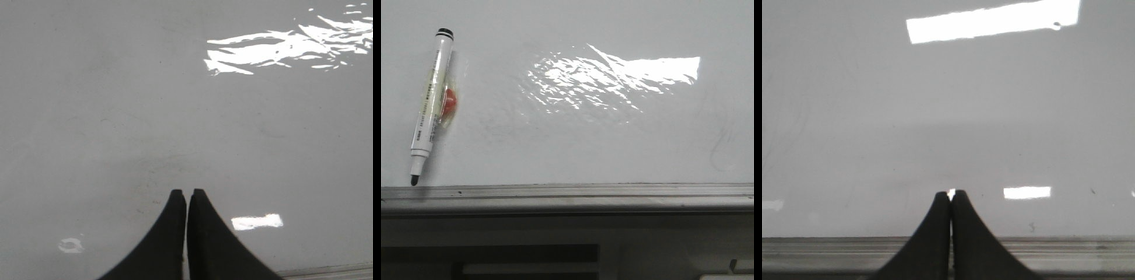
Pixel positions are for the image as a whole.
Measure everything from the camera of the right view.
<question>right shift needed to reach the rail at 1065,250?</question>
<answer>yes</answer>
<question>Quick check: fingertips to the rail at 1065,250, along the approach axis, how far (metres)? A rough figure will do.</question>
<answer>0.03</answer>
